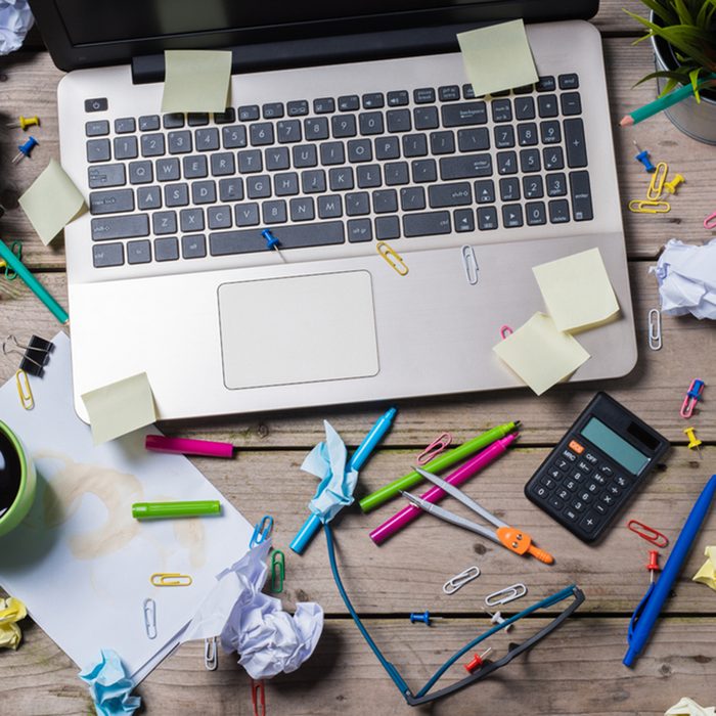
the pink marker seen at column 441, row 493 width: 0.009 meters
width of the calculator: 0.062 meters
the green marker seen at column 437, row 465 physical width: 0.009 meters
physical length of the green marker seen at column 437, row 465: 0.125 meters
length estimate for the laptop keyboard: 0.340 meters
